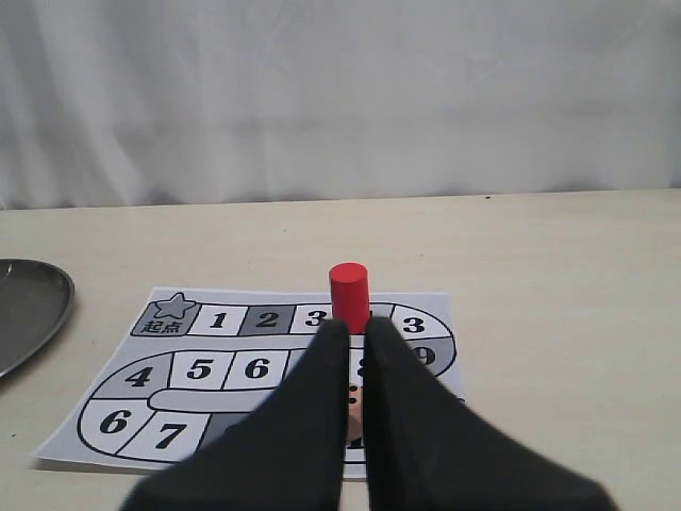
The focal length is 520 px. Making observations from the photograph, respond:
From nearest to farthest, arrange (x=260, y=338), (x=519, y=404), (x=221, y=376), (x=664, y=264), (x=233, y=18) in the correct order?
1. (x=519, y=404)
2. (x=221, y=376)
3. (x=260, y=338)
4. (x=664, y=264)
5. (x=233, y=18)

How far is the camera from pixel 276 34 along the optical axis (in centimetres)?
63.0

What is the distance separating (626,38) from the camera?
610mm

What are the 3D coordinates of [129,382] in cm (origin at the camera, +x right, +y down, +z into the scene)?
(-16.8, 12.0, 42.3)

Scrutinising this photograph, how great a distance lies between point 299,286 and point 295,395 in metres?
0.458

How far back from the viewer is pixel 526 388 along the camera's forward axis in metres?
0.395

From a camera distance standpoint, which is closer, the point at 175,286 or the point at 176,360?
the point at 176,360

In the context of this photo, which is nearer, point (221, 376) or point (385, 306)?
point (221, 376)

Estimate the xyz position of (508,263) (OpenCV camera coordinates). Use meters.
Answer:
(0.178, 0.032, 0.556)

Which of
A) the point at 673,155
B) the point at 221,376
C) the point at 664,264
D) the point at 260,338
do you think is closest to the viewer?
the point at 221,376

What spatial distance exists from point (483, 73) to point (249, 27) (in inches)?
11.29

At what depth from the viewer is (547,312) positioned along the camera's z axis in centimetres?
47.5

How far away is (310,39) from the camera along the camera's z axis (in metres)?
0.631

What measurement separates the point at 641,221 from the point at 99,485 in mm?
610

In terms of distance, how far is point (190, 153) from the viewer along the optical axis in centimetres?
71.3

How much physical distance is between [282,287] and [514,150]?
0.362 m

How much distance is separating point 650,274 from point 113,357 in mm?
510

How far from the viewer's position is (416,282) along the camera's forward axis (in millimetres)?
533

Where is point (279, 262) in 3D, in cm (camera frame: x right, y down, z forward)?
(-6.7, 3.2, 58.4)

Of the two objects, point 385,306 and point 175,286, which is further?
point 175,286

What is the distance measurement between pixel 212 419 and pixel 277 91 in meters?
0.423

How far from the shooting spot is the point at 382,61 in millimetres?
639

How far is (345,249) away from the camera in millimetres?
603
